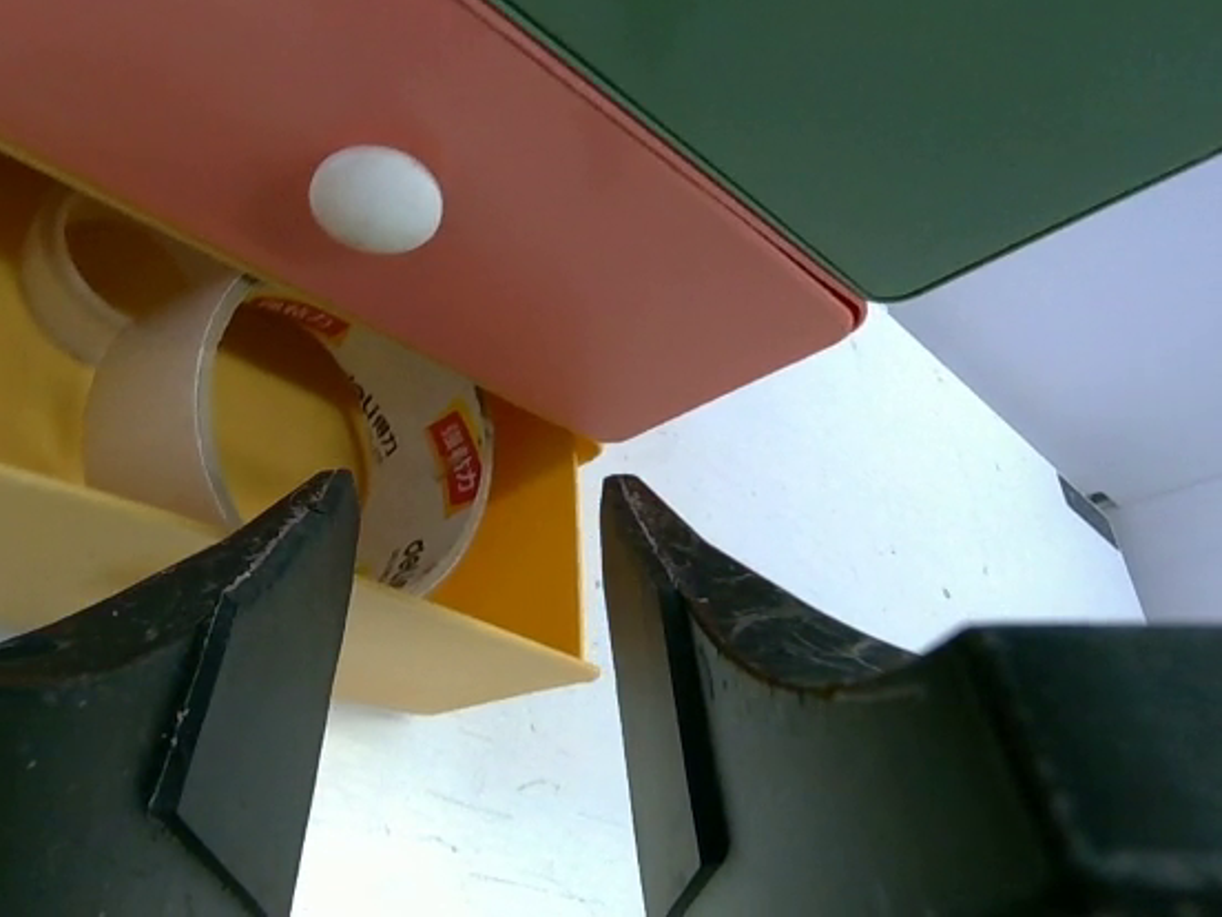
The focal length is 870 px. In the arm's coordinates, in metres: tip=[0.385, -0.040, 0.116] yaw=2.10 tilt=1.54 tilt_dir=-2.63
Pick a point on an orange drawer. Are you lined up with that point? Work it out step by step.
Orange drawer: pixel (171, 29)
Going straight down, the gripper lands at: (218, 646)
Offset right in the picture ~ -0.073 m
Offset up in the picture ~ 0.038 m
Picture right, in the arm's axes = (cos(yaw), sin(yaw)) = (cos(2.10), sin(2.10)) = (-0.505, 0.863)
Picture up, in the arm's axes = (-sin(yaw), cos(yaw)) = (-0.863, -0.505)
Move = offset right * picture right + offset up * picture up = -0.073 * (-0.505, 0.863) + 0.038 * (-0.863, -0.505) = (0.004, -0.082) m
New position = tip + move = (0.385, -0.040) + (0.004, -0.082) = (0.389, -0.122) m
Distance to move = sqrt(0.004**2 + (-0.082)**2) = 0.082 m
Lined up (within 0.02 m)? 0.082 >= 0.02, so no
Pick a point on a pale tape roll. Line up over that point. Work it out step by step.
Pale tape roll: pixel (421, 419)
Going straight down, the gripper lands at: (218, 646)
Offset right in the picture ~ 0.028 m
Offset up in the picture ~ 0.060 m
Picture right, in the arm's axes = (cos(yaw), sin(yaw)) = (cos(2.10), sin(2.10)) = (-0.505, 0.863)
Picture up, in the arm's axes = (-sin(yaw), cos(yaw)) = (-0.863, -0.505)
Move = offset right * picture right + offset up * picture up = 0.028 * (-0.505, 0.863) + 0.060 * (-0.863, -0.505) = (-0.066, -0.006) m
New position = tip + move = (0.385, -0.040) + (-0.066, -0.006) = (0.319, -0.046) m
Distance to move = sqrt((-0.066)**2 + (-0.006)**2) = 0.066 m
Lined up before the move (within 0.02 m)? 0.066 >= 0.02, so no
